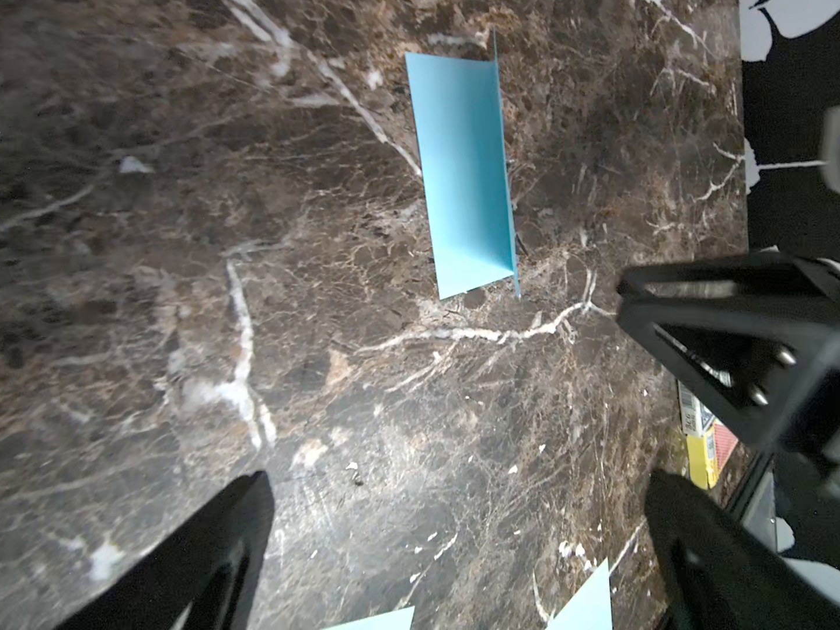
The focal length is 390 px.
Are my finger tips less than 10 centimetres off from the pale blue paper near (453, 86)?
No.
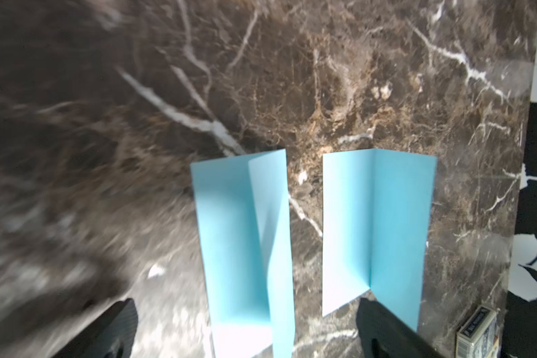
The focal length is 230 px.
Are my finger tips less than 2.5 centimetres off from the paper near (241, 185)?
No.
